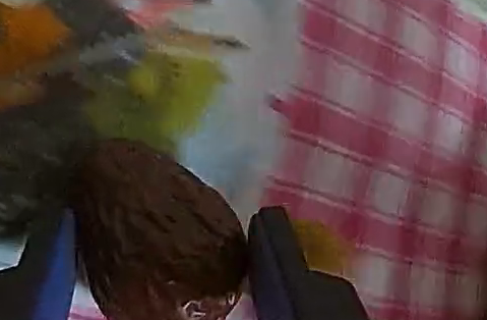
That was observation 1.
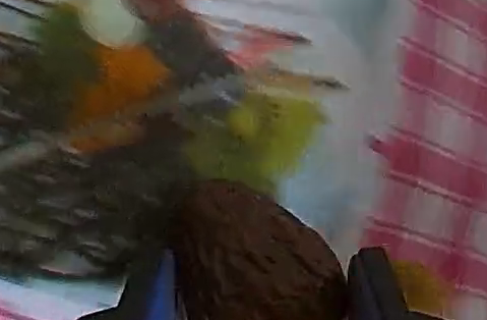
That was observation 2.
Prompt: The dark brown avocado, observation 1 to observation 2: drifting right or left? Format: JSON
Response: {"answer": "right"}

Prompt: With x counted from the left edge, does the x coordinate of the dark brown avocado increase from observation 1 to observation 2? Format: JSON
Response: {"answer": "yes"}

